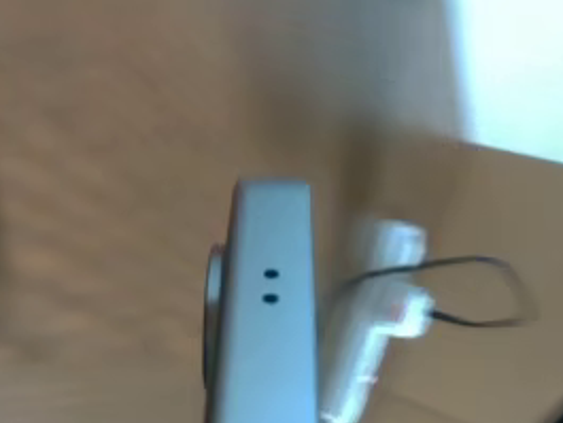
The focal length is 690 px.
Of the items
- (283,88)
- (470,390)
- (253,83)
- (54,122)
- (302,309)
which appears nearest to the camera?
(302,309)

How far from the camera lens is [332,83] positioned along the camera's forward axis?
41.2cm

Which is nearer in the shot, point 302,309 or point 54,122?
point 302,309

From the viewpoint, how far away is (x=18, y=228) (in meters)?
0.195

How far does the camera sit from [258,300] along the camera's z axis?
77 millimetres

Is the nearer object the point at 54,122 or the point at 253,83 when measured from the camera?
the point at 54,122

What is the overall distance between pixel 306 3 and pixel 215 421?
30.2cm

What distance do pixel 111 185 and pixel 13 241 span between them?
0.046 meters

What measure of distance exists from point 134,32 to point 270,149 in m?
0.141

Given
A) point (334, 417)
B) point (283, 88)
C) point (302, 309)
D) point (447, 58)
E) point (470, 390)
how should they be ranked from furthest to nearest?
point (470, 390)
point (447, 58)
point (334, 417)
point (283, 88)
point (302, 309)

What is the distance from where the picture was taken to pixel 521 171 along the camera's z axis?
1.085 meters

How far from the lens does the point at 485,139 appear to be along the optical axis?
3.546 ft

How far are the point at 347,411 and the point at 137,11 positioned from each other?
523 millimetres

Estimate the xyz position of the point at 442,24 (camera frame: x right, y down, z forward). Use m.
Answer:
(0.146, -0.169, 0.651)

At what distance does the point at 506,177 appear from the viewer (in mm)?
1090

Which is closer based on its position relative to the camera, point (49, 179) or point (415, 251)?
point (49, 179)

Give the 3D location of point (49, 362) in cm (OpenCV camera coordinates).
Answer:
(-7.9, 5.1, 22.7)

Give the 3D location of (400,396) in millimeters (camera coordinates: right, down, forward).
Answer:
(185, 290, 1075)

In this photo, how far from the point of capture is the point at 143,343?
0.938 feet

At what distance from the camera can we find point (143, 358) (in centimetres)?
29.0

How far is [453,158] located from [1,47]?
86.4 centimetres

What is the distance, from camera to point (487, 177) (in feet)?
3.611
